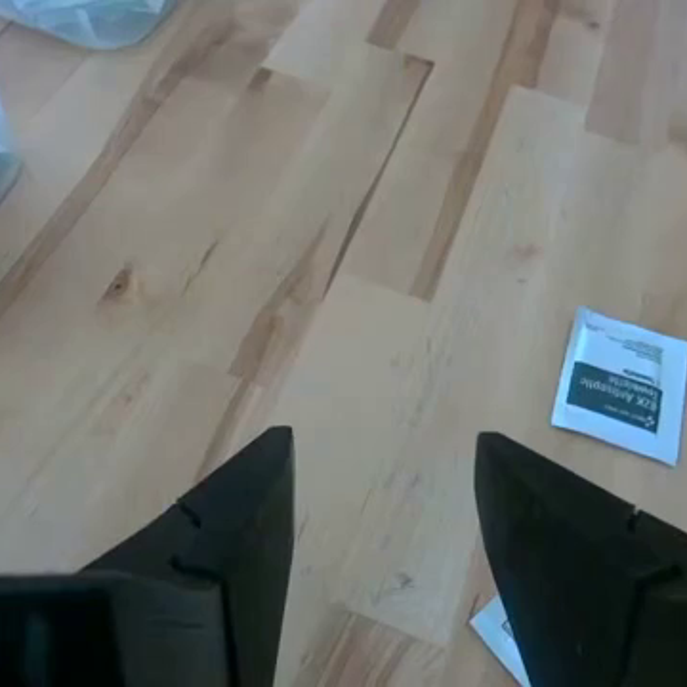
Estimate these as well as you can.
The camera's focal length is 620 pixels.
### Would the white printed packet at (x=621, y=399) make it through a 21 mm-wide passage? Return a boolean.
False

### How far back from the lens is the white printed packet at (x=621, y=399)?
The camera is 9.8 in from the white printed packet at (x=621, y=399).

